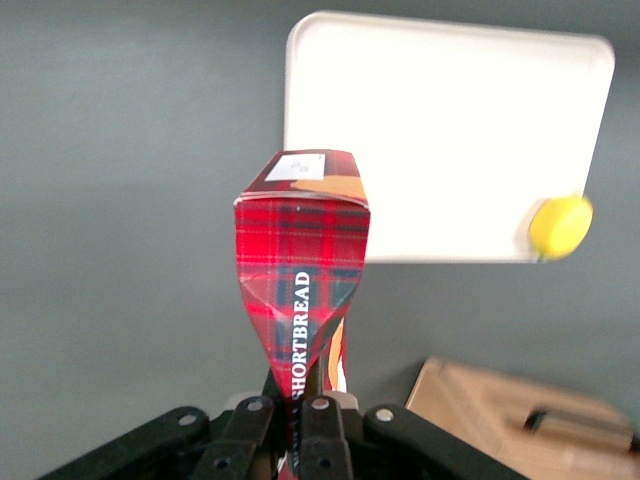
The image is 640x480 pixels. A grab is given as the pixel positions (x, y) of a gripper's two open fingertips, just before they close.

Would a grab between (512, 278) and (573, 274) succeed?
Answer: No

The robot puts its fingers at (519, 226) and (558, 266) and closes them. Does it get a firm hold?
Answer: No

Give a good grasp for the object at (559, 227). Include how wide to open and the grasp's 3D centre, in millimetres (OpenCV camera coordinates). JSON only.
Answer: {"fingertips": [[531, 254], [572, 191]], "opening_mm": 90, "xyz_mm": [289, -27, 487]}

